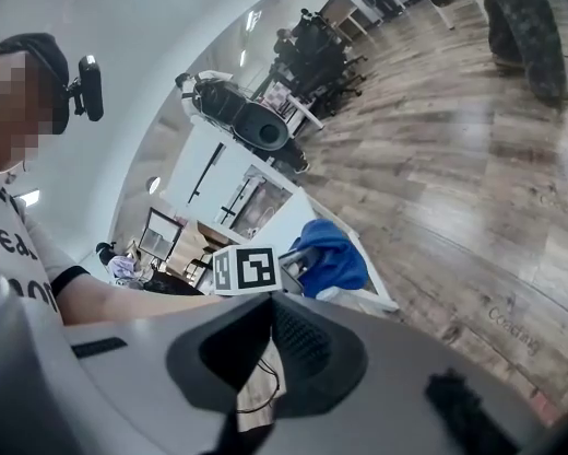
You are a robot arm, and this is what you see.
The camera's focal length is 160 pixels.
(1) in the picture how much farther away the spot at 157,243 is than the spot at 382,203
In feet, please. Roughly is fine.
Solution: 4 feet
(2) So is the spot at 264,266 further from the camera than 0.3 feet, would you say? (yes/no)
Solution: yes
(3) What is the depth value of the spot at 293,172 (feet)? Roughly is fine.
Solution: 6 feet
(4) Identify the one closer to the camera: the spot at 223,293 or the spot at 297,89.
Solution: the spot at 223,293
